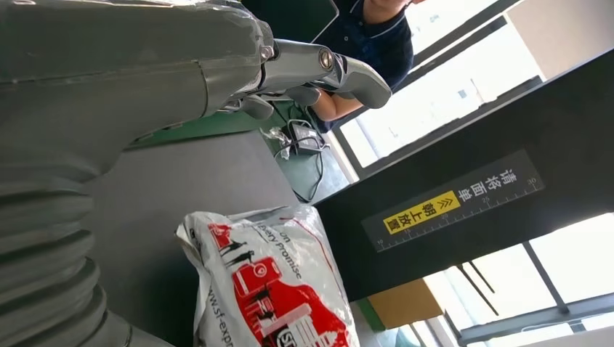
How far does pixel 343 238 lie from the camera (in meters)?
0.453

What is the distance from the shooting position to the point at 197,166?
0.369 metres

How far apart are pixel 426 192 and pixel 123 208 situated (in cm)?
33.5

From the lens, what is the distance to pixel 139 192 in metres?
0.286

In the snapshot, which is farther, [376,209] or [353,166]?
[353,166]

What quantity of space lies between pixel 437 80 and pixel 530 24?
2.534 feet

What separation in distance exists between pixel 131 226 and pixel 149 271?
0.041 m

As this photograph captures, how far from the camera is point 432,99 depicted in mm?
2930

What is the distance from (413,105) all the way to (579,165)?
2.844 m

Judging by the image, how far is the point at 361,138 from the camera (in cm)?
315.6

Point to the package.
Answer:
(269, 290)

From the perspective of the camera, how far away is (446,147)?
38.1 cm

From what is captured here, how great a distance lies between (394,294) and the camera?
23.78 inches

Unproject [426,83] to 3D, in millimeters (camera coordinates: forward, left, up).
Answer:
(2912, -1119, 844)

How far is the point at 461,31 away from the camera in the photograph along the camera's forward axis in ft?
8.695

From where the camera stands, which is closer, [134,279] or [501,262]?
[134,279]

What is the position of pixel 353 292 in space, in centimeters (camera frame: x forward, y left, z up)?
(46.0, -6.9, -17.6)

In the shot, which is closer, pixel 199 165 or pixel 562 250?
pixel 199 165
